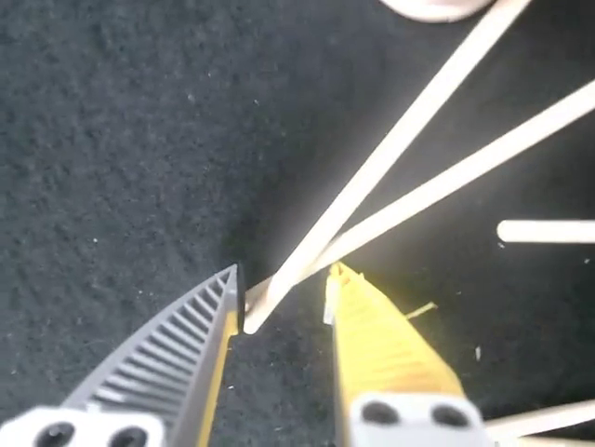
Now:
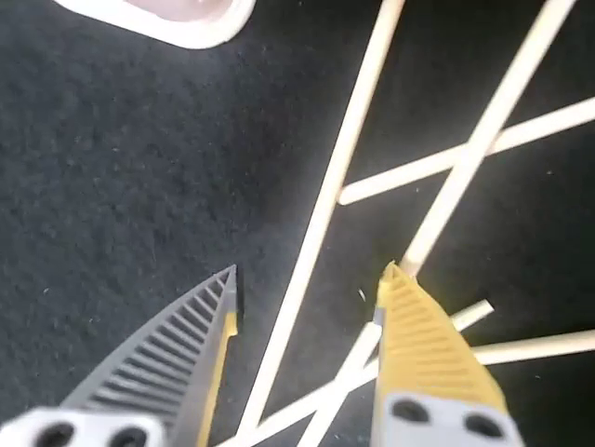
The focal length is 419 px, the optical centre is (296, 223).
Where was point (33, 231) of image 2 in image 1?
[111, 142]
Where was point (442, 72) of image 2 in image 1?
out of view
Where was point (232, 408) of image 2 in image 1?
[283, 428]
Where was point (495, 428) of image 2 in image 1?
on the gripper
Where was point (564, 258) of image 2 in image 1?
out of view
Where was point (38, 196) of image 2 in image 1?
[138, 101]
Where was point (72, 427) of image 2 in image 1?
on the gripper
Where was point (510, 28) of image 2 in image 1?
out of view
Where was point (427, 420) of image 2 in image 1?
on the gripper
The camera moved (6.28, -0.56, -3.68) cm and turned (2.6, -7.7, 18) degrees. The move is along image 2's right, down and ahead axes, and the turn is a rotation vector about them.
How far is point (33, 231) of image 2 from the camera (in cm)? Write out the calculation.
In image 1: (111, 142)
Lens distortion: small
Corrected for the turn = (111, 142) rotated by (-2.6, 7.7, -18) degrees = (163, 214)
Shift in x = 163 - 33 = 130 px
Pixels from centre = 163 - 296 = -133 px
Depth = (focal length * move right - pixels from centre * move ahead) / shift = (419 * 6.28 - (-133) * (-3.68)) / 130 = (2631.32 - 489.44) / 130 = 2141.88 / 130 = 16.5 cm
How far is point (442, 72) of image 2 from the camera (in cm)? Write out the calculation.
In image 1: out of view, so can't triangulate
Estimated depth ≈ 12.9 cm
